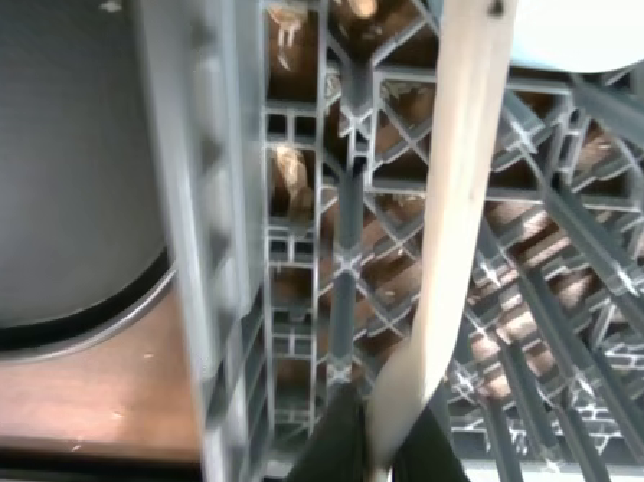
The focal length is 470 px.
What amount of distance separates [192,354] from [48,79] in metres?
0.154

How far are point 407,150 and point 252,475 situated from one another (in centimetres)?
21.9

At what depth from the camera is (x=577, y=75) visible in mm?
196

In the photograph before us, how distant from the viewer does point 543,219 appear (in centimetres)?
24.9

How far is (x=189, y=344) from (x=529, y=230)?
185 millimetres

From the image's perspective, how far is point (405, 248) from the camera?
25.9cm

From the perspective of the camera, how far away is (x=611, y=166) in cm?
21.5

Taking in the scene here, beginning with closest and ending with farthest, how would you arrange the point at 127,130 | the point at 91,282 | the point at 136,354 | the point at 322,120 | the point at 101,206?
the point at 322,120, the point at 127,130, the point at 101,206, the point at 91,282, the point at 136,354

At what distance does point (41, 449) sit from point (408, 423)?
411 millimetres

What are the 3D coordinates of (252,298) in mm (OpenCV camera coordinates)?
(-33, 28, 235)

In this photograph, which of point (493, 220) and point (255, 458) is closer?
point (493, 220)

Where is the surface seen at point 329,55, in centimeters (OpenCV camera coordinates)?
(0.4, -8.4, 21.1)

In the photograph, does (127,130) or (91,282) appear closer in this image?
(127,130)

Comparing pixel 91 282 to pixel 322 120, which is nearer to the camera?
pixel 322 120

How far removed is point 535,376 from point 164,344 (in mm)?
246

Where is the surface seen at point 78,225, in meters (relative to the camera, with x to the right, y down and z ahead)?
(-0.135, -0.009, 0.276)

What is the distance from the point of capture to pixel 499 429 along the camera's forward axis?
0.305 meters

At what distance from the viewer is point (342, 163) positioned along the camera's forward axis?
234 millimetres

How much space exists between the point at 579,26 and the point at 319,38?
120 mm

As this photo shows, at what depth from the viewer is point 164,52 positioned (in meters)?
0.133

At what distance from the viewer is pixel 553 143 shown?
8.41 inches

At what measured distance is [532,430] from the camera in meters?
0.238

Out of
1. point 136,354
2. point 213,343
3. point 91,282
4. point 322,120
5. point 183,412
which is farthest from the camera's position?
point 183,412
